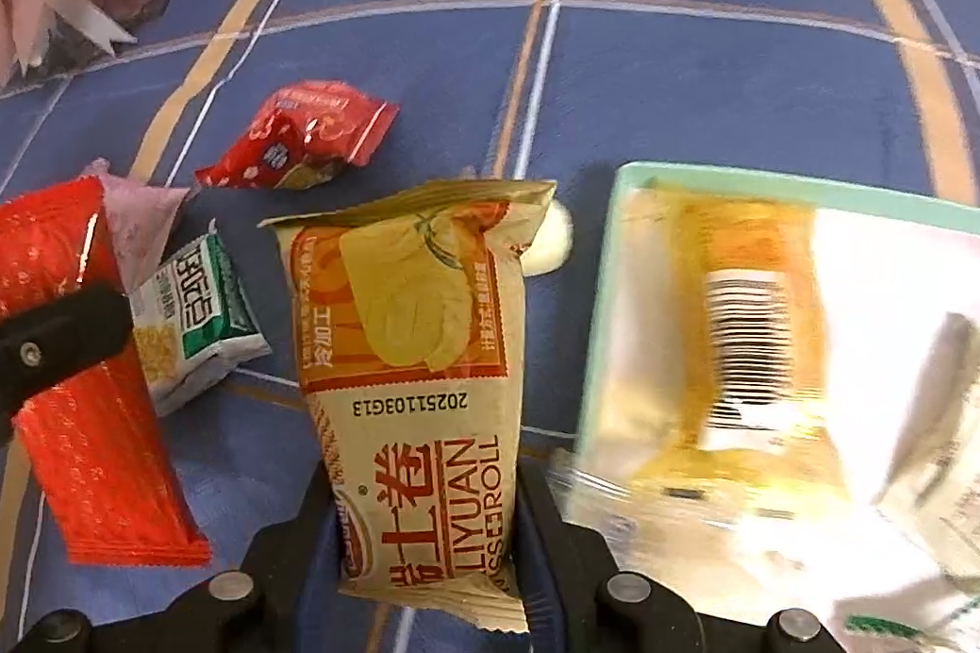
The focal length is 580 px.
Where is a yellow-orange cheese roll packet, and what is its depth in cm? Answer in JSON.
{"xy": [412, 359], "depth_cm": 10.4}
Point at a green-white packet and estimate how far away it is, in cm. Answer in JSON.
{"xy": [195, 322], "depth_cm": 22.3}
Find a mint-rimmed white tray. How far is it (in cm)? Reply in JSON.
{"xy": [610, 265], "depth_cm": 17.7}
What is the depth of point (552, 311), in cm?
20.8
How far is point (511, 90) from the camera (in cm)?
25.4
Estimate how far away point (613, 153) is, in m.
0.23
